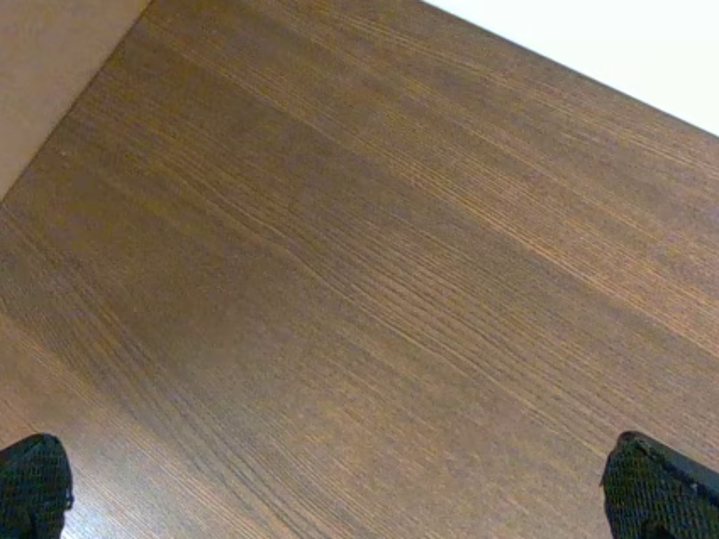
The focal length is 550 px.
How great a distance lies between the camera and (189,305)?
44.6cm

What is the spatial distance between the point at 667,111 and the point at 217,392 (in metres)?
0.411

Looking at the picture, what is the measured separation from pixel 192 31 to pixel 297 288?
0.271m

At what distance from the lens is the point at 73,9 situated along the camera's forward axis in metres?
0.462

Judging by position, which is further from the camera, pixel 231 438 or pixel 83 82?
pixel 83 82

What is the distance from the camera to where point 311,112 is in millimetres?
471

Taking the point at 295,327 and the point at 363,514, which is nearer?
the point at 363,514

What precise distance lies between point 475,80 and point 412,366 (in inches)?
9.48

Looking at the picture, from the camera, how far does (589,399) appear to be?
1.276 ft

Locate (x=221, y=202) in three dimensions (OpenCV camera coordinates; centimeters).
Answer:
(-11.7, -5.7, 46.3)

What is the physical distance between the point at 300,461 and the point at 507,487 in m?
0.148

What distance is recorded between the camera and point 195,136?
481 mm

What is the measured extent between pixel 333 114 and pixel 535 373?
26.4cm

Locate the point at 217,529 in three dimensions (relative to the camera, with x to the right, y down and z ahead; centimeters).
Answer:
(-10.5, 19.2, 40.2)

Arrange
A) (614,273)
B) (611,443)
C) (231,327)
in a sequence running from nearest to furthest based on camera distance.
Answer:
1. (611,443)
2. (614,273)
3. (231,327)

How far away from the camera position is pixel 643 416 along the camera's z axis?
1.253 ft

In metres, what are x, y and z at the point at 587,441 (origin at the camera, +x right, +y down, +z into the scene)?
(0.157, 0.119, 0.383)

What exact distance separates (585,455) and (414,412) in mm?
120

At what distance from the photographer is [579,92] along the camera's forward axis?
443 mm

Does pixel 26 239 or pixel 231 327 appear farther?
pixel 26 239

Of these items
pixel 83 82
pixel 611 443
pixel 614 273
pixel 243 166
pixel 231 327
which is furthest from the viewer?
pixel 83 82

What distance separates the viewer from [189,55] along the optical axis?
1.648ft

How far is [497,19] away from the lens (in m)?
0.450
